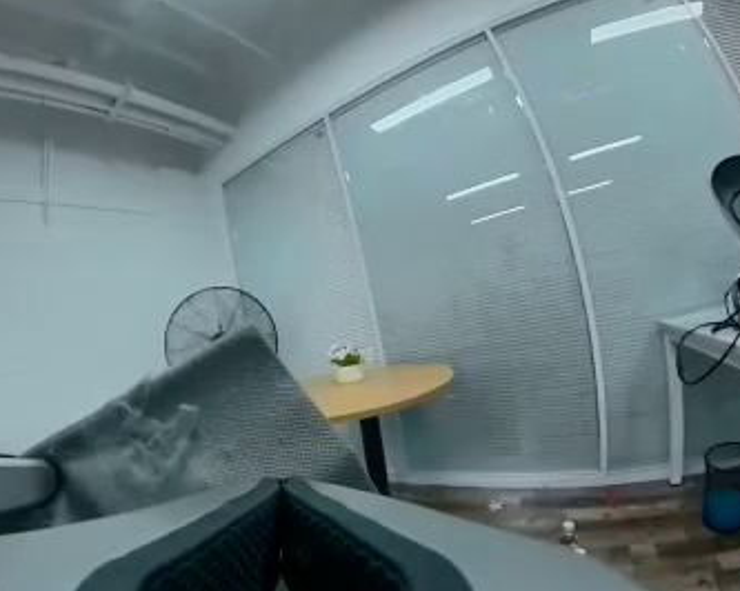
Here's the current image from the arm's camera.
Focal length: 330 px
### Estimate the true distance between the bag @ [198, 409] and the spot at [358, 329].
approx 1.89 meters

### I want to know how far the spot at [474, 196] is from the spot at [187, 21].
My estimate is 2.47 meters.

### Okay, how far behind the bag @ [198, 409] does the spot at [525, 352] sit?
Just about 1.50 meters.

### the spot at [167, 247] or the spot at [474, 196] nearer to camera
The spot at [474, 196] is closest.

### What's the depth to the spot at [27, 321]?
Somewhere near 1.27 meters.

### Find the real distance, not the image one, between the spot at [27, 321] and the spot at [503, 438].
They're about 2.74 meters apart.

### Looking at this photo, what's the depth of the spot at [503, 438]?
1.69 meters, roughly.

